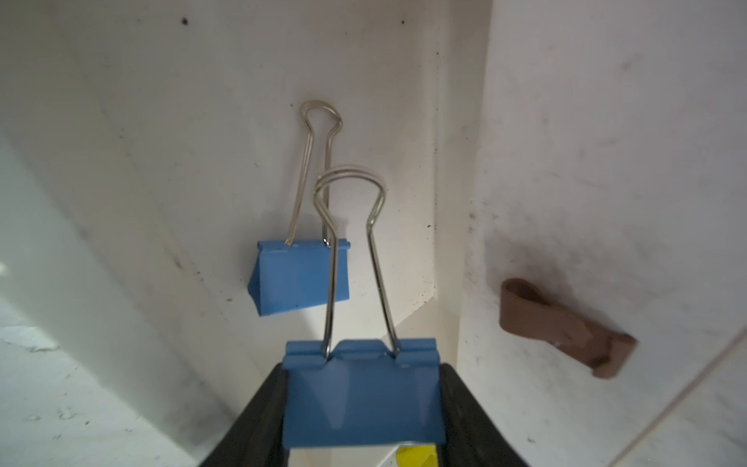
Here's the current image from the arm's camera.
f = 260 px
Query: lateral delta fingertips to the blue binder clip seen at (x=361, y=399)
Result: Left by 0.2 centimeters
Query: I want to know how far the blue binder clip seen at (x=361, y=399) is from the camera.
[A] 4.4 centimeters [B] 8.2 centimeters
Result: [B]
